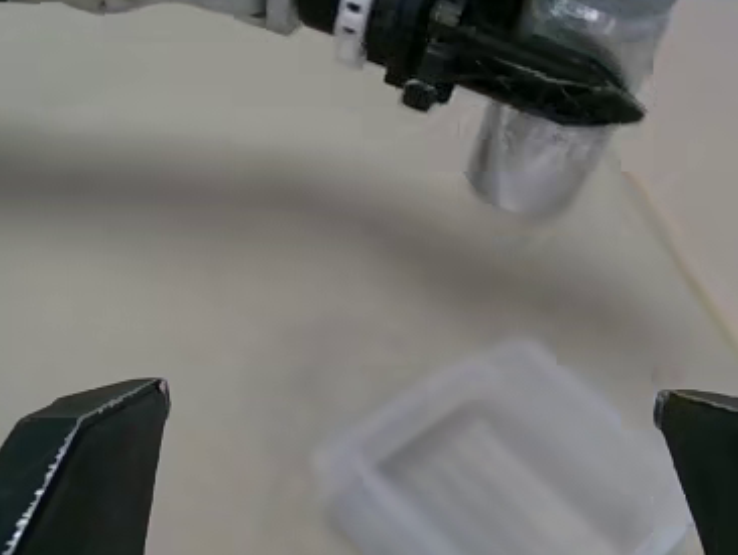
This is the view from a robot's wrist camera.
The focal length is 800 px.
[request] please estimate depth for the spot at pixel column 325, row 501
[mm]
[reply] I'd estimate 285 millimeters.
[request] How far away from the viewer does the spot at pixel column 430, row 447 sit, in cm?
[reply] Its depth is about 31.2 centimeters.
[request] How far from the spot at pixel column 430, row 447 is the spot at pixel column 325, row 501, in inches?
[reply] Somewhere around 2.0 inches.
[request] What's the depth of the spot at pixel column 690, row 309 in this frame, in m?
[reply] 0.423 meters, roughly.
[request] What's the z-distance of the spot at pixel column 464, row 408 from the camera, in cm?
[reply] Looks like 32.8 centimeters.
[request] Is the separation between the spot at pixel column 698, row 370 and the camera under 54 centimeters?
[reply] Yes
